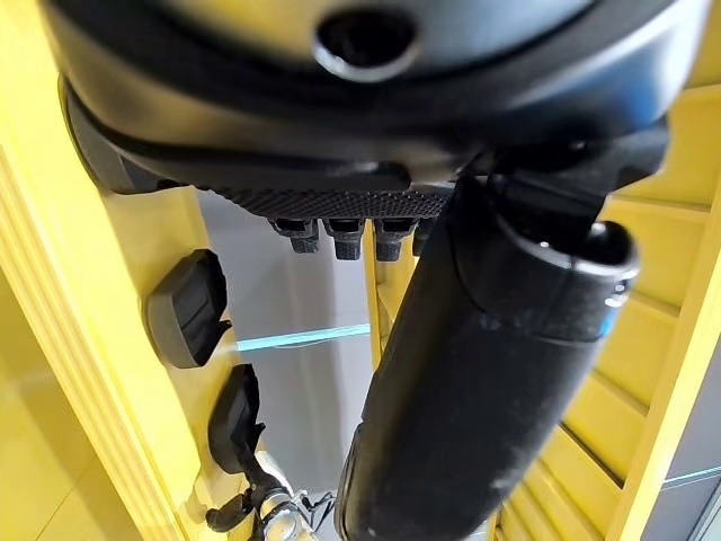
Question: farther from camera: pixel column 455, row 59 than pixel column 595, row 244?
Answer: Nope.

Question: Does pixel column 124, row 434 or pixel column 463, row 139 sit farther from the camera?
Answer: Pixel column 124, row 434.

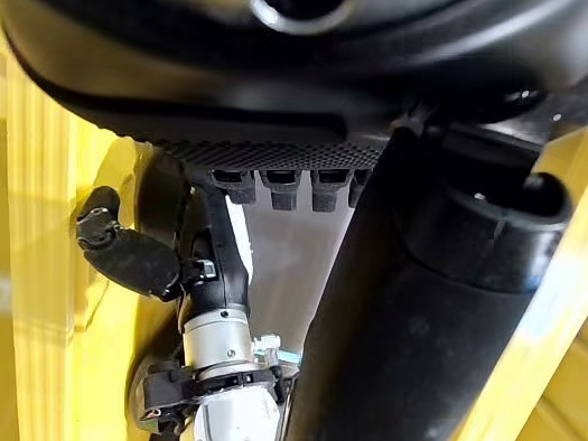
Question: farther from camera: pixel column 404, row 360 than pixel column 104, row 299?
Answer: Nope.

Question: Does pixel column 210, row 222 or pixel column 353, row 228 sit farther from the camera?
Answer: Pixel column 210, row 222.

